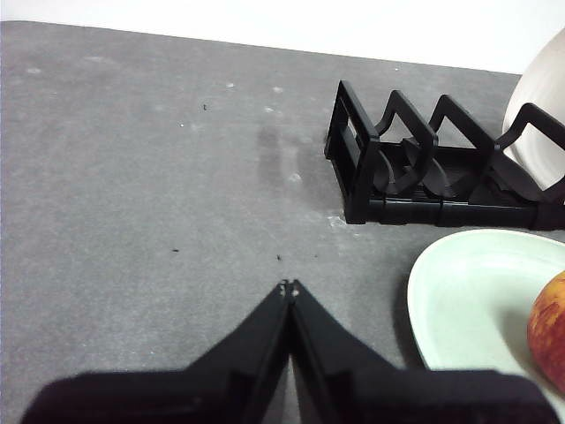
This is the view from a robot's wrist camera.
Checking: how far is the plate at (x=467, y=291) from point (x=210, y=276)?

7.0in

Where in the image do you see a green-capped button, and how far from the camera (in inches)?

No green-capped button in view, so I can't say.

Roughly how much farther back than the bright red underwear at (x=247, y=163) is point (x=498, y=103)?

I'd need a view that shows the bright red underwear, and this one doesn't.

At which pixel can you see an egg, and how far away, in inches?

The camera can't see the egg from here.

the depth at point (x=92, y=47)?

22.6in

